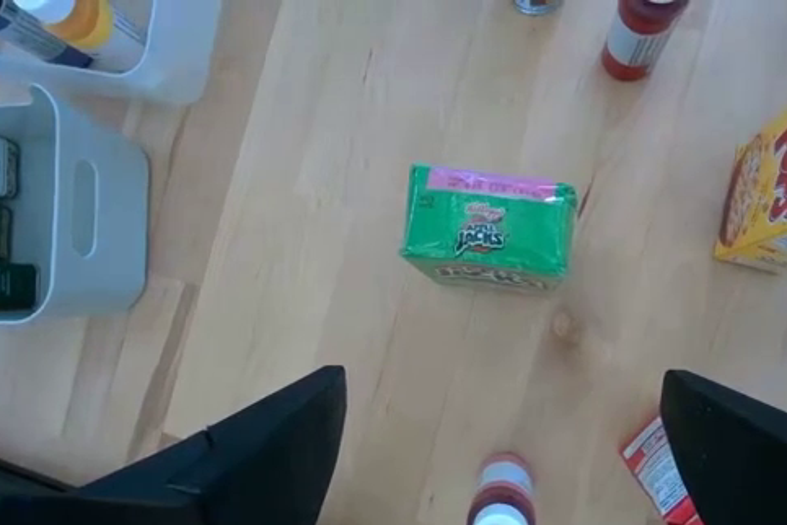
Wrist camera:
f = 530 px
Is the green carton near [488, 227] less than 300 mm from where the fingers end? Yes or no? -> yes
